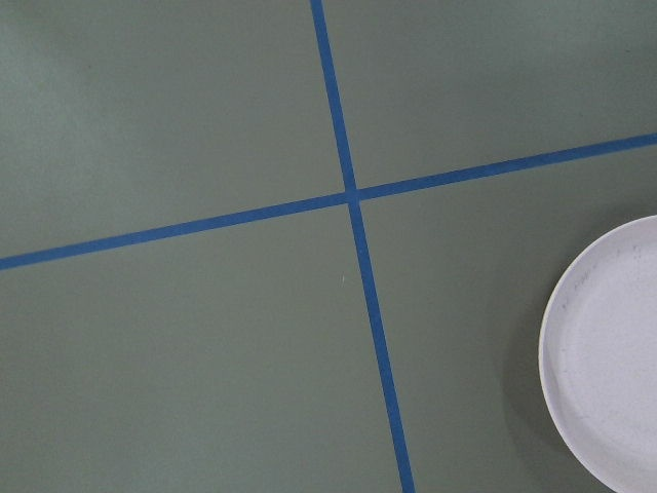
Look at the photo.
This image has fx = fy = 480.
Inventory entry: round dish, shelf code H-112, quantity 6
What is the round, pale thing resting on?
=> a flat grey surface
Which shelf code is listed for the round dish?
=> The listed shelf code is H-112.
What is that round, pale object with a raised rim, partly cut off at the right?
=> a plate
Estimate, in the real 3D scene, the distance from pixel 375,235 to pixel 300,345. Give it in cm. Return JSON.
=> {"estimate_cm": 11.2}
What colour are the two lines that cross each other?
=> The crossing lines are blue.
